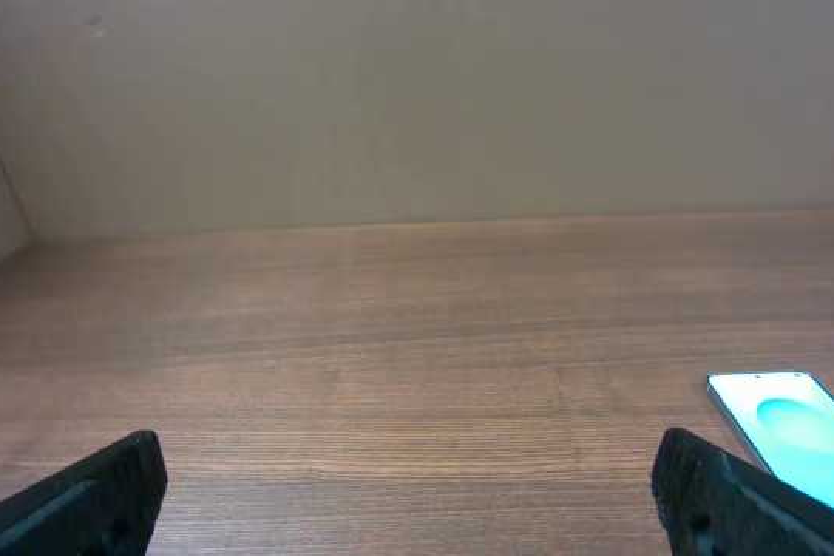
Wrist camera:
sideways offset the phone at 803,437 vs gripper
In centimeters, please.
=> 23.8 centimetres to the right.
How far ahead along the tool axis is the phone at 803,437 from the TCP in centimeters?
=> 15.8 centimetres.
